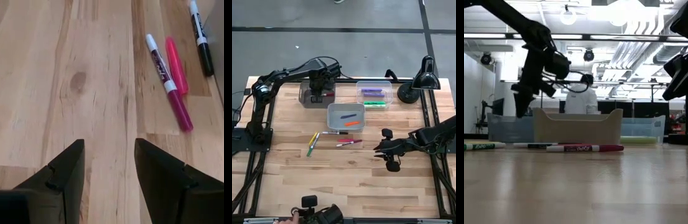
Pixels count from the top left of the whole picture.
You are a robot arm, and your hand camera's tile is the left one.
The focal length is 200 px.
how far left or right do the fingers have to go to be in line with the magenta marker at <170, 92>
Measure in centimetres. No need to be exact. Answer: right 7 centimeters
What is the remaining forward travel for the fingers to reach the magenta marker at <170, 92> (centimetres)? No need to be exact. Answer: 12 centimeters
